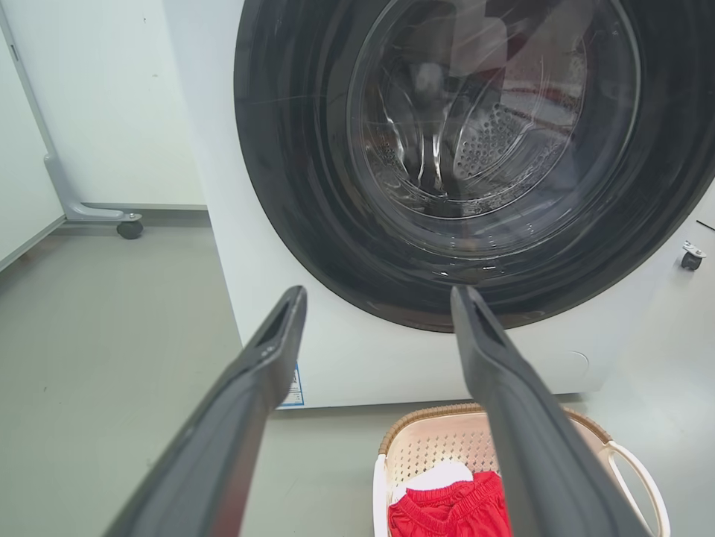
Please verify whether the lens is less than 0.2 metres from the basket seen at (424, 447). no
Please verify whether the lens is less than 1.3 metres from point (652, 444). yes
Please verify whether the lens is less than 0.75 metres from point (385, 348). yes
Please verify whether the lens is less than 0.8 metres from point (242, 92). yes
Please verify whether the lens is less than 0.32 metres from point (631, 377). no
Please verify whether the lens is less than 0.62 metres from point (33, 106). no
